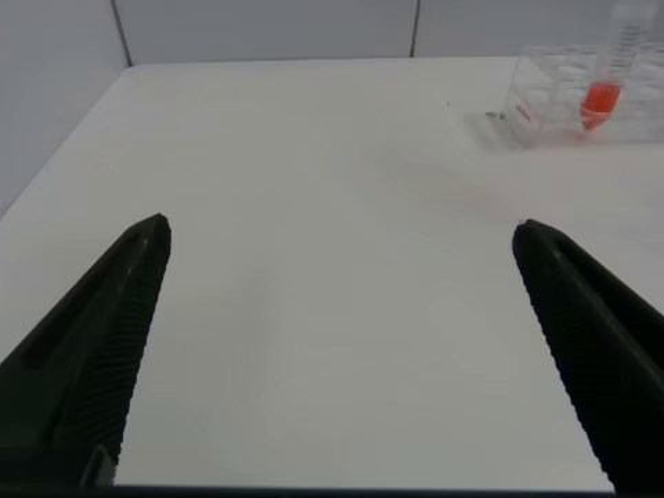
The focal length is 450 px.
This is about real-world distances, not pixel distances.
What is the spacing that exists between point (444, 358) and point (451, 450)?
0.179 ft

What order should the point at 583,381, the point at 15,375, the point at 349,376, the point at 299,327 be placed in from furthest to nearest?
the point at 299,327 → the point at 349,376 → the point at 583,381 → the point at 15,375

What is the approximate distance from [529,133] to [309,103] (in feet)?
0.758

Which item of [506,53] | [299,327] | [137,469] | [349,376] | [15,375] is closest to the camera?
[15,375]

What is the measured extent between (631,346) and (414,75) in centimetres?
54.0

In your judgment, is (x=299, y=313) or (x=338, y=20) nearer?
(x=299, y=313)

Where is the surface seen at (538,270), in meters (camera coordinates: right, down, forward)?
(0.048, 0.005, 0.107)

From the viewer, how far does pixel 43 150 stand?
0.417 m

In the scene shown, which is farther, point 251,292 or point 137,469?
point 251,292

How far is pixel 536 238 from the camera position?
4.23 inches

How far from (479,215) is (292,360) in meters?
0.197

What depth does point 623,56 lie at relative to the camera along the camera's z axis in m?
0.406

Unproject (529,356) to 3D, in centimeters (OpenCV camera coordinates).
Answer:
(11.8, 6.4, 27.6)

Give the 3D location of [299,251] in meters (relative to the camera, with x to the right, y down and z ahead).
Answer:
(-0.025, 0.002, 0.336)

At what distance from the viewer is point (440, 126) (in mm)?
467

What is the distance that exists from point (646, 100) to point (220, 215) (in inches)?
16.88

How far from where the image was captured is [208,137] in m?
0.453

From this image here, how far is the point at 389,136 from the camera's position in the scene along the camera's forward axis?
1.491 feet

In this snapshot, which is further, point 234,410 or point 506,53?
point 506,53

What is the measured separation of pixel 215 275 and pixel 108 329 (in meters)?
0.243

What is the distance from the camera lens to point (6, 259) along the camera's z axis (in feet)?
1.066

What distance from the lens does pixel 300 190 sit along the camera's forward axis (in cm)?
39.1

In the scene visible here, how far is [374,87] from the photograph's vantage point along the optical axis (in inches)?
20.98
